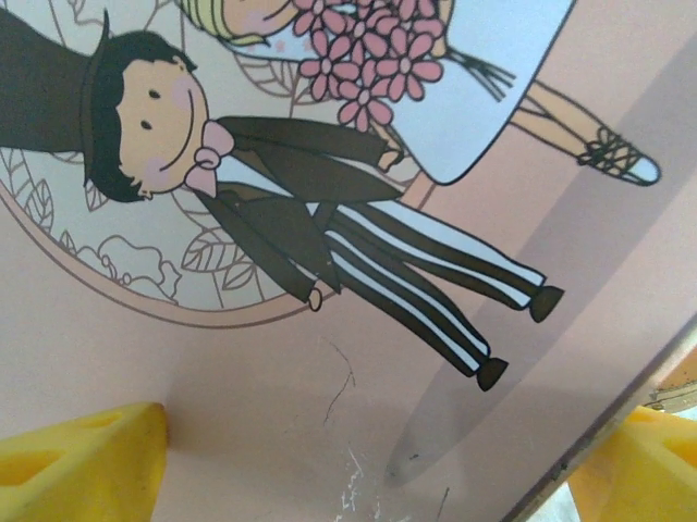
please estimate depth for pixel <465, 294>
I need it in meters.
0.079 meters.
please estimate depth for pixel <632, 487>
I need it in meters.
0.070 meters.
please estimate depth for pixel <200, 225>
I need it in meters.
0.081 meters.
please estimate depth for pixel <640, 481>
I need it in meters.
0.068 meters.
